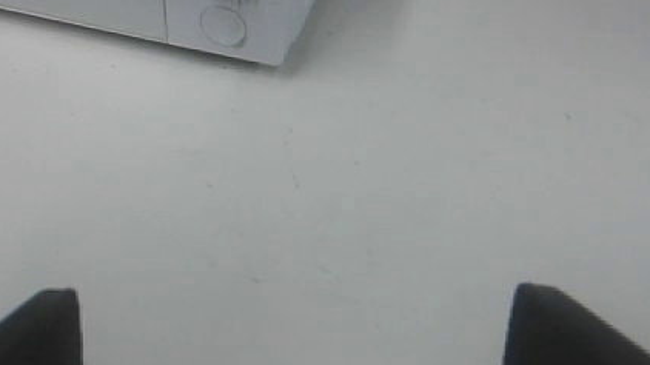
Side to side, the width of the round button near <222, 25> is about 35 mm.
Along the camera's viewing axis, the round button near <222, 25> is 567 mm out.
